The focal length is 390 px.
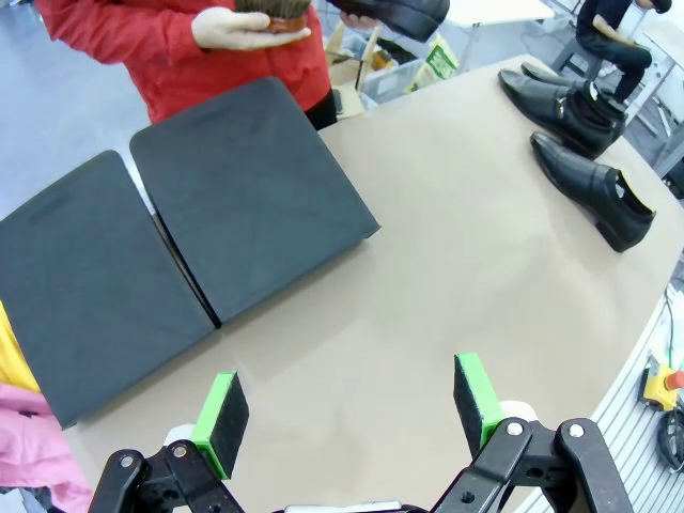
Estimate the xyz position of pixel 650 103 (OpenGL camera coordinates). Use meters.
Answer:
(2.657, 1.386, -2.405)

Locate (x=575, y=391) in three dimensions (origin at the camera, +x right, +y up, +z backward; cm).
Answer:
(32.4, -18.0, -45.6)

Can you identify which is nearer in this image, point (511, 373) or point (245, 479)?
point (245, 479)

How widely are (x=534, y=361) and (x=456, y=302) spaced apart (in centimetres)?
13.8

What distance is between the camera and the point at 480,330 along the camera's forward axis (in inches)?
18.87

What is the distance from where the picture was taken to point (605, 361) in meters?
0.480

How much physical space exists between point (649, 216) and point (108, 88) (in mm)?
2527

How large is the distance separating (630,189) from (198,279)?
685 mm

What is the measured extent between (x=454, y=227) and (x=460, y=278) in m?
0.081

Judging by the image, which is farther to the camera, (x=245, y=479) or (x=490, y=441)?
(x=245, y=479)

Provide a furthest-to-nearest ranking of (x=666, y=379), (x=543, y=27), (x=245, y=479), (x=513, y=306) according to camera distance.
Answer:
1. (x=543, y=27)
2. (x=666, y=379)
3. (x=513, y=306)
4. (x=245, y=479)

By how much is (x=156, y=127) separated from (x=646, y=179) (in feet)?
3.129

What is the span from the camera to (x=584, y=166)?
56.0 cm

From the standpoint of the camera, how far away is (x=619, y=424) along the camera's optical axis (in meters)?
0.571

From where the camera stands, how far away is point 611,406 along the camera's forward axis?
58.7cm

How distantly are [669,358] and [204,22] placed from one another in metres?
1.037

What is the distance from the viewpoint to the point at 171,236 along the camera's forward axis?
0.387 meters

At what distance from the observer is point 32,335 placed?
31.8cm

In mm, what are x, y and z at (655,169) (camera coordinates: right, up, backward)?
(1941, 582, -1815)

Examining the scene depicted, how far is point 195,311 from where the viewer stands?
14.81 inches

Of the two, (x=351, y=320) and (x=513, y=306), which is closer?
(x=351, y=320)

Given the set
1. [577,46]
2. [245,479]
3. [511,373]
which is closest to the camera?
[245,479]

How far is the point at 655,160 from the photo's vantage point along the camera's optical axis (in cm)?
212.8
